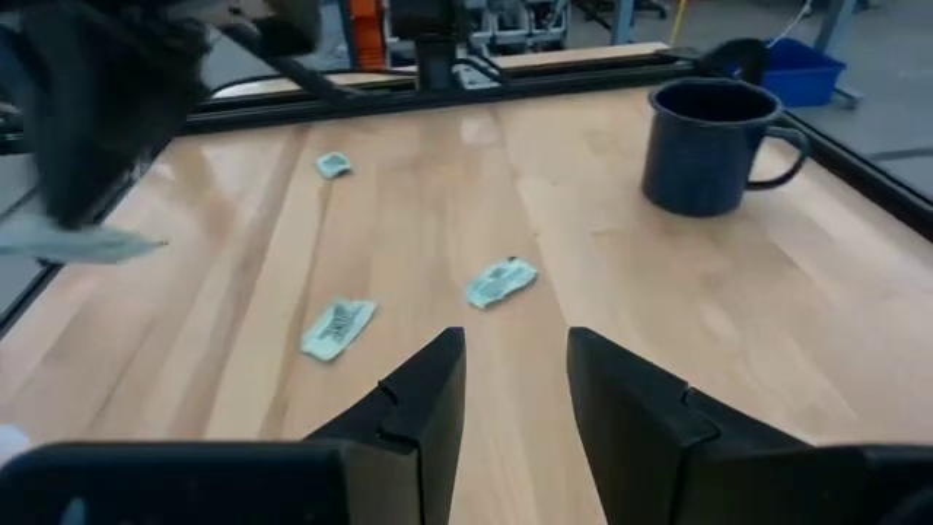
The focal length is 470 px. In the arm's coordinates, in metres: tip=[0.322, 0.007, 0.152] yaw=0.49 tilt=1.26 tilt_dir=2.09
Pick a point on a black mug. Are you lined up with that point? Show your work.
Black mug: at (697, 168)
Spot straight below the gripper: below the picture
Offset right in the picture ≈ 0.168 m
Offset up in the picture ≈ 0.277 m
Picture right, in the arm's axes = (cos(yaw), sin(yaw)) = (cos(0.49), sin(0.49)) = (0.882, 0.471)
Picture up, in the arm's axes = (-sin(yaw), cos(yaw)) = (-0.471, 0.882)
Move = offset right × picture right + offset up × picture up = 0.168 × (0.882, 0.471) + 0.277 × (-0.471, 0.882) = (0.018, 0.323) m
Target = tip + move = (0.322, 0.007) + (0.018, 0.323) = (0.340, 0.330) m
Distance to move = √(0.018² + 0.323²) = 0.324 m
Lined up (within 0.02 m)? 0.324 ≥ 0.02, so no
